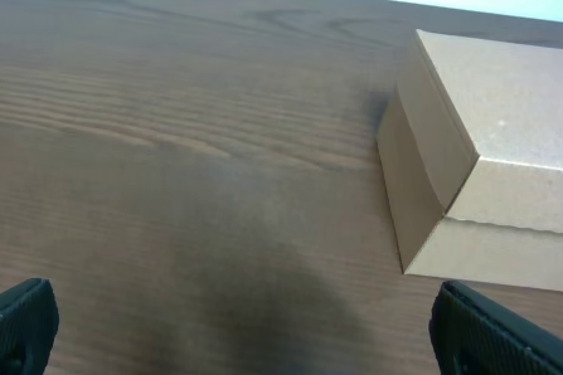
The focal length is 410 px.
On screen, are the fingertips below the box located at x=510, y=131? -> Yes.
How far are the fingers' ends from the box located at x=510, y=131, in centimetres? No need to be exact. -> Around 18 cm to the box located at x=510, y=131.
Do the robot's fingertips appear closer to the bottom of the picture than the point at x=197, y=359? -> No.
